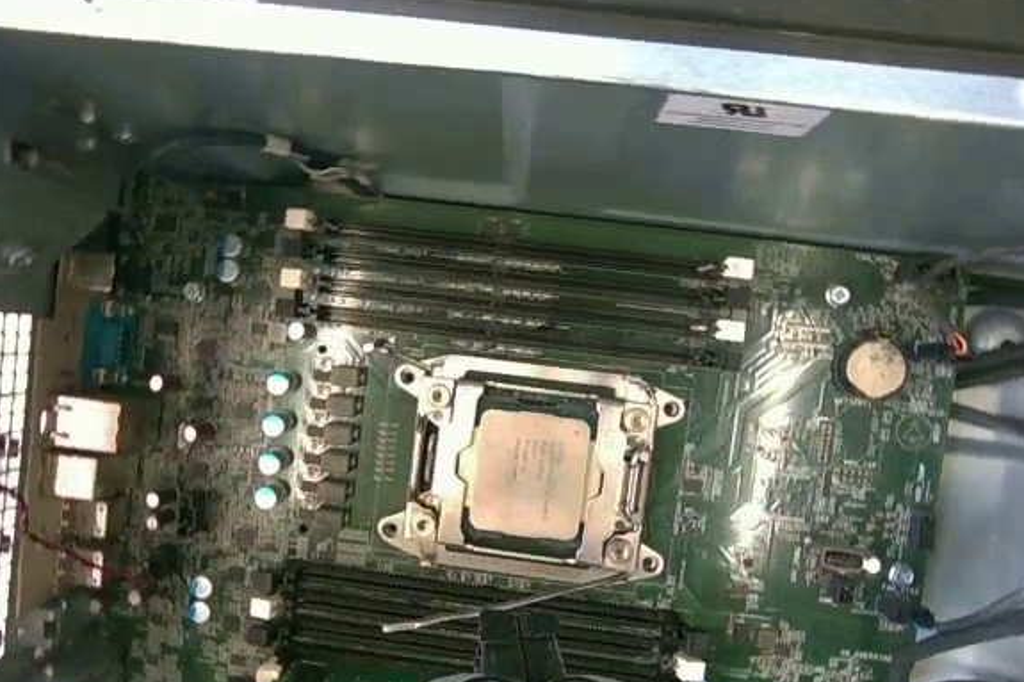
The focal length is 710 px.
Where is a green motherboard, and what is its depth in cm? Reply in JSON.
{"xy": [289, 316], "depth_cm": 23.8}
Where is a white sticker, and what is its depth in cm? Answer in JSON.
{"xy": [700, 111], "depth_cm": 13.9}
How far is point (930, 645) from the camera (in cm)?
22.2
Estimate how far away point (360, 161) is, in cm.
22.3
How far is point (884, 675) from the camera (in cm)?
24.8
